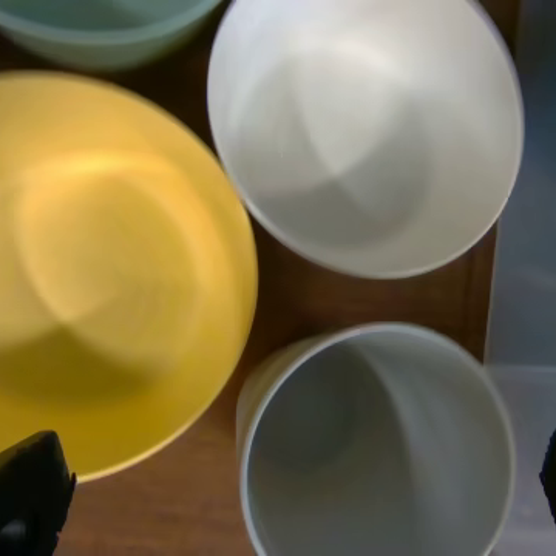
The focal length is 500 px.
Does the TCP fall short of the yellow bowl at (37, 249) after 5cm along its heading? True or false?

true

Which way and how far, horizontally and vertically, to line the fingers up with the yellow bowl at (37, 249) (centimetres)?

10.0cm left and 0.1cm up

